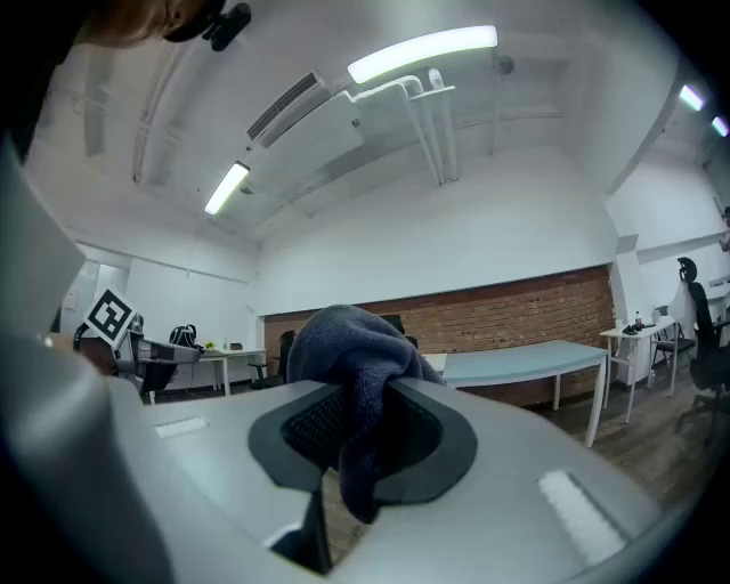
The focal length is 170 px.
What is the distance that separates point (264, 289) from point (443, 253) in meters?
3.367

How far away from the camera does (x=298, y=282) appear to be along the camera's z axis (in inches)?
109.56

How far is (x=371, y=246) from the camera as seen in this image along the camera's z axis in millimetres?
2207

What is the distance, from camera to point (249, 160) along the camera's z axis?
171.2 centimetres

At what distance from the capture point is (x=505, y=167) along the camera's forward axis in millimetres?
1489

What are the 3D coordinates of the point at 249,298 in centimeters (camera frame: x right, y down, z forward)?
(-255.5, 13.0, 329.6)

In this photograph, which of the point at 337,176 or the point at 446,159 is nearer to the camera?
the point at 446,159

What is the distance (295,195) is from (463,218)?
2464 mm

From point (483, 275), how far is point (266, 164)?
2999mm

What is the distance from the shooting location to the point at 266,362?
3.172 meters

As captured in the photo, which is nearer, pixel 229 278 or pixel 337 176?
pixel 337 176

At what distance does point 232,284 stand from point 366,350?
13.187ft

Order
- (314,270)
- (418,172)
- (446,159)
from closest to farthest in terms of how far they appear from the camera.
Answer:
1. (446,159)
2. (418,172)
3. (314,270)

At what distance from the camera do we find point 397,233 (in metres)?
2.059

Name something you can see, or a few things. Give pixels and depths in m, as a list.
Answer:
- blue cloth [356, 347]: 0.098 m

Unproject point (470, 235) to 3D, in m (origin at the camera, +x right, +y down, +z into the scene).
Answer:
(1.094, -0.607, 1.646)

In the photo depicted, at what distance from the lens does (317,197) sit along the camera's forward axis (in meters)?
2.473

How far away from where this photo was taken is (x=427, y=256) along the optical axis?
1.851 metres
